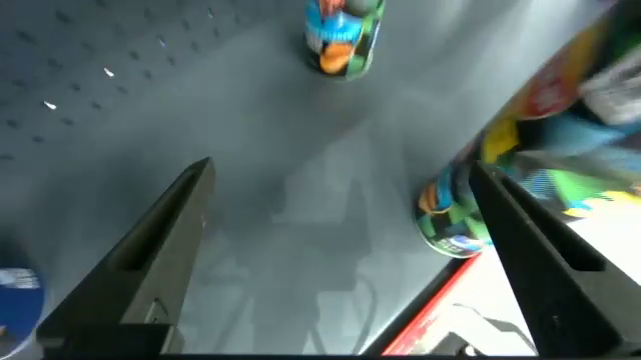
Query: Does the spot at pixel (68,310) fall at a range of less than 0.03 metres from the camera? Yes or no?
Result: no
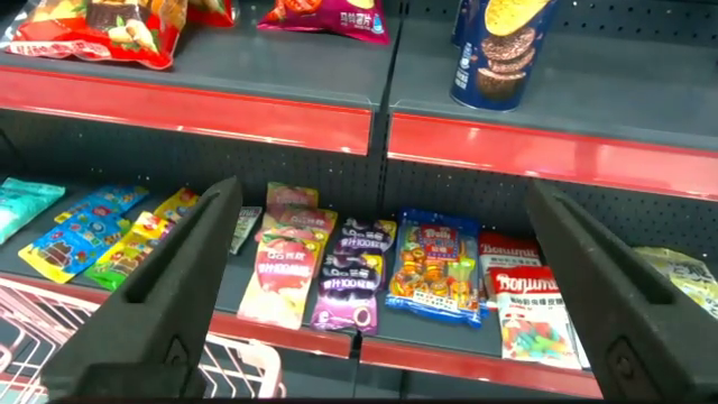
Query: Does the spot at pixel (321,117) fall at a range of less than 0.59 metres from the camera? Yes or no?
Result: yes
